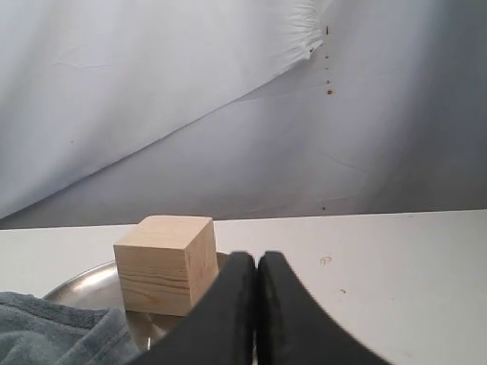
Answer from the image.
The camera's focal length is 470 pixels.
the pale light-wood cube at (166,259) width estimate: 115 millimeters
